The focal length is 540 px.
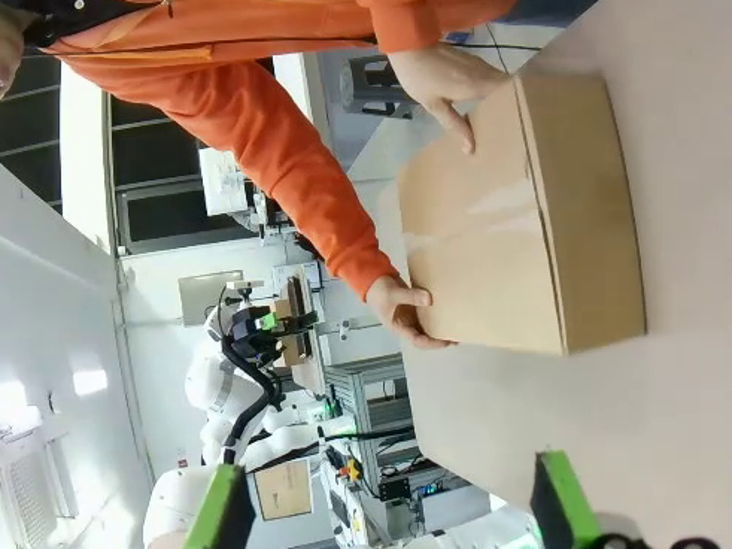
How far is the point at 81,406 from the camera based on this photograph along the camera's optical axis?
3.444 m

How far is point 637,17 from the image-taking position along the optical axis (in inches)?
16.04

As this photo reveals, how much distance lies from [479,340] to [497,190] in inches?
6.84

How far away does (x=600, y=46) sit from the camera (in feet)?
1.526

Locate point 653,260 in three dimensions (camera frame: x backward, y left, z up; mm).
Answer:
(-444, -261, 17)

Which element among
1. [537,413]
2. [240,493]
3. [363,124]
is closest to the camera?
[240,493]

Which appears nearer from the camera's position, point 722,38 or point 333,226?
point 722,38

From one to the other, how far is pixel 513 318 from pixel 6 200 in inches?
128.69

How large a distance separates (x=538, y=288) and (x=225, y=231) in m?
5.776

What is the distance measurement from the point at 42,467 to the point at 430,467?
210.9 centimetres

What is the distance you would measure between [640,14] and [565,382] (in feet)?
1.366

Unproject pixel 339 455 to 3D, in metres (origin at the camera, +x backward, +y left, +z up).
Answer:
(-2.557, 0.134, -0.892)

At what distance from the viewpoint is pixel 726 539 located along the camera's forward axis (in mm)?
361

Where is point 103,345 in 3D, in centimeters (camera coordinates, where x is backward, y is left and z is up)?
(-440.6, 234.8, -60.0)

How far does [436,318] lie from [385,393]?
210.9 centimetres

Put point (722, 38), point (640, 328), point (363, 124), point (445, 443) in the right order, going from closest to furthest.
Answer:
point (722, 38) < point (640, 328) < point (445, 443) < point (363, 124)

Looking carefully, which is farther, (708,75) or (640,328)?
(640,328)

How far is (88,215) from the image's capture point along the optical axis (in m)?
5.231

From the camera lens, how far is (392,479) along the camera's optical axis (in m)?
2.318

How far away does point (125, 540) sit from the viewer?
3.496 m

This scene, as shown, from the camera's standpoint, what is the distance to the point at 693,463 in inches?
15.97

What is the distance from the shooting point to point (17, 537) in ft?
6.309
